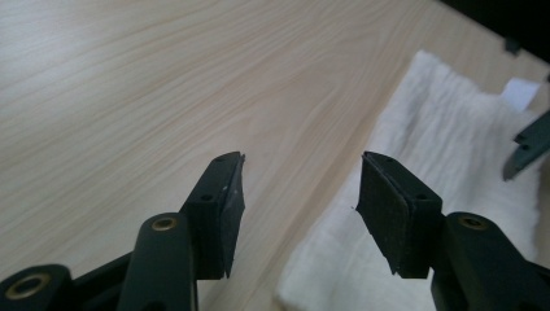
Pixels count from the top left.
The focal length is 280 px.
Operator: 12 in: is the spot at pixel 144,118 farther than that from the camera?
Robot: no
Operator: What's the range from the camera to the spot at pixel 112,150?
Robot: The camera is 6.1 in from the spot at pixel 112,150.
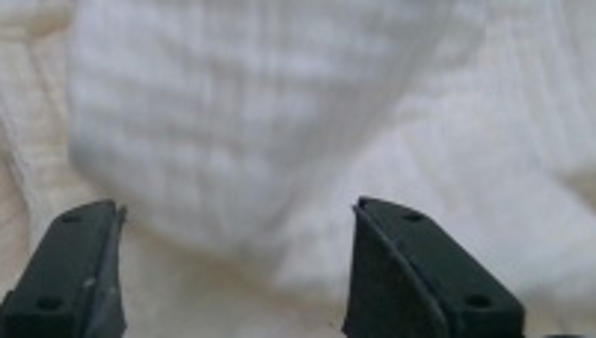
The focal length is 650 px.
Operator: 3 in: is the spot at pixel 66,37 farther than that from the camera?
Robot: yes
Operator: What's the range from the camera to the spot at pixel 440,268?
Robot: The camera is 3.2 in from the spot at pixel 440,268.
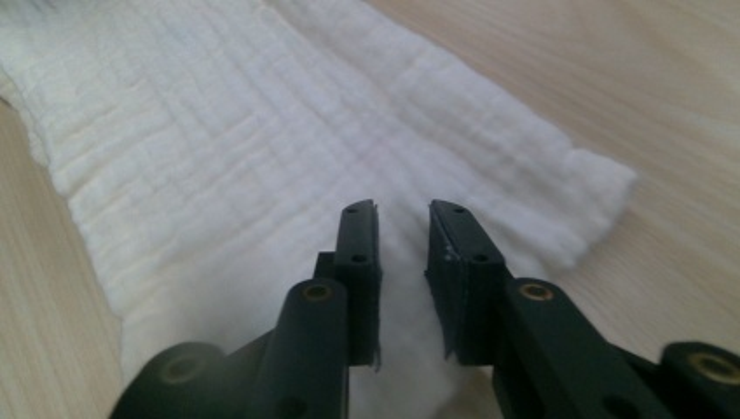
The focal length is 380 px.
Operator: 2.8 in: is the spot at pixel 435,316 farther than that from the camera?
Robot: yes
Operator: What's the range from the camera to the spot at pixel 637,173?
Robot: The camera is 4.5 in from the spot at pixel 637,173.
